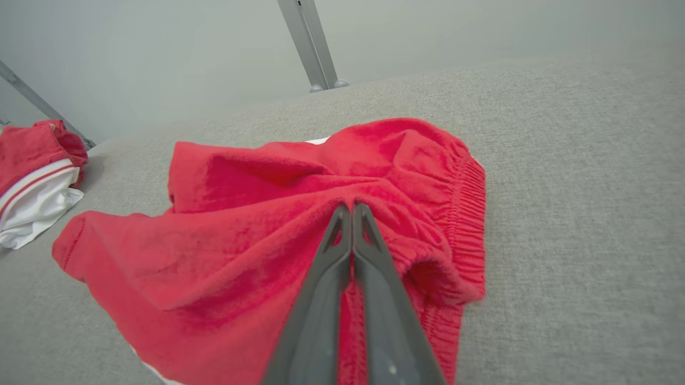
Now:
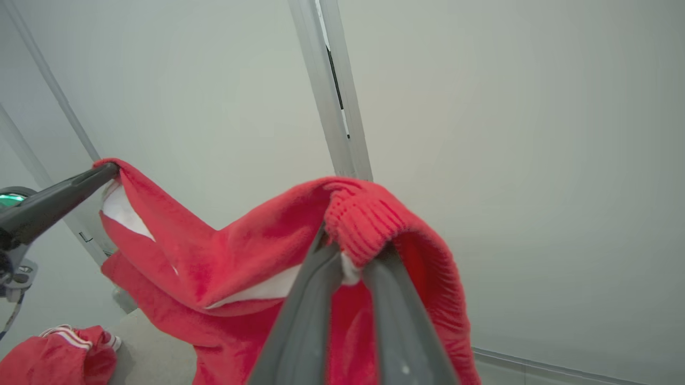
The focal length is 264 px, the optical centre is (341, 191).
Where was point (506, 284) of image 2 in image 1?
[447, 29]
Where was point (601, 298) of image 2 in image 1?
[524, 16]
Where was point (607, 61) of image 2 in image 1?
out of view
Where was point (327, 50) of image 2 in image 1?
out of view
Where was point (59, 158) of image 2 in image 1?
out of view
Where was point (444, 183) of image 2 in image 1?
out of view
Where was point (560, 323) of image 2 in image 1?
[492, 57]
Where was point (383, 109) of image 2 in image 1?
out of view
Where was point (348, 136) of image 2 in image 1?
out of view
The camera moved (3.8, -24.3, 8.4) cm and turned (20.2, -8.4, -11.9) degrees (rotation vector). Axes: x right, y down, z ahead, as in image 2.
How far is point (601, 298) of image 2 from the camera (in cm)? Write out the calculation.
Match in image 1: (524, 16)
Lens distortion: too large to triangulate
Depth by eye: about 40.5 cm
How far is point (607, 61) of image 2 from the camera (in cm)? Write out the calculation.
Match in image 1: out of view, so can't triangulate
Depth by eye: about 29.0 cm
